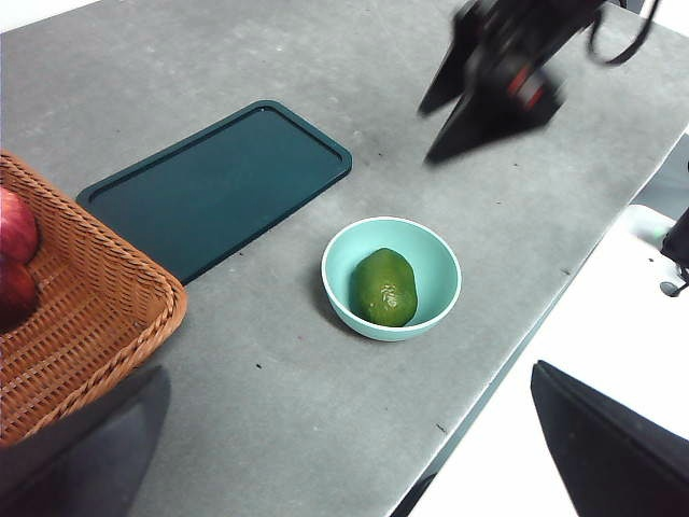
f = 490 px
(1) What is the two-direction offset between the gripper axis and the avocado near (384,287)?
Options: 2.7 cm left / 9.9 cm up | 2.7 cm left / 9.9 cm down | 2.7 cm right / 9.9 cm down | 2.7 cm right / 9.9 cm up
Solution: 2.7 cm right / 9.9 cm down
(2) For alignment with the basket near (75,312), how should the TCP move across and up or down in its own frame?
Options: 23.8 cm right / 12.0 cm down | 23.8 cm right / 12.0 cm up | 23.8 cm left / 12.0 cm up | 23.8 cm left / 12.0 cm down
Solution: 23.8 cm left / 12.0 cm down
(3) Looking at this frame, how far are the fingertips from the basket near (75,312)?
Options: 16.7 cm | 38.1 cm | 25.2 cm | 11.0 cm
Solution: 38.1 cm
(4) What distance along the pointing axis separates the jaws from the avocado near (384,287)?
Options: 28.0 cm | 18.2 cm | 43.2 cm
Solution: 28.0 cm
